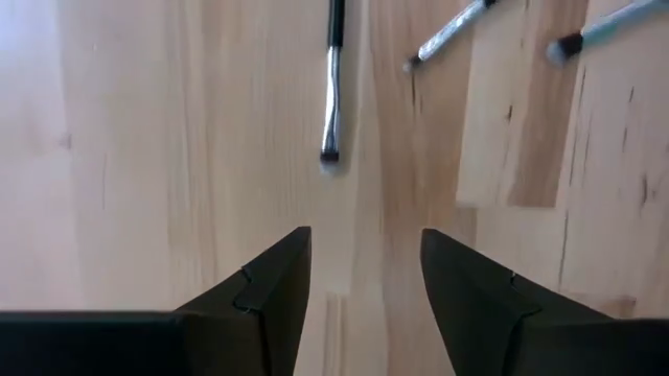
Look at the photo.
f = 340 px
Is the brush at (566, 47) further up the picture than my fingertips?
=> Yes.
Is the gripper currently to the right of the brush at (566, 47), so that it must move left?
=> No
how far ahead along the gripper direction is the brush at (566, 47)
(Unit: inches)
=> 2.0 inches from the fingertips.
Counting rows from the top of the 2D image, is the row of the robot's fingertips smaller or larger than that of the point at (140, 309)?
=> The row number is smaller for the robot's fingertips.
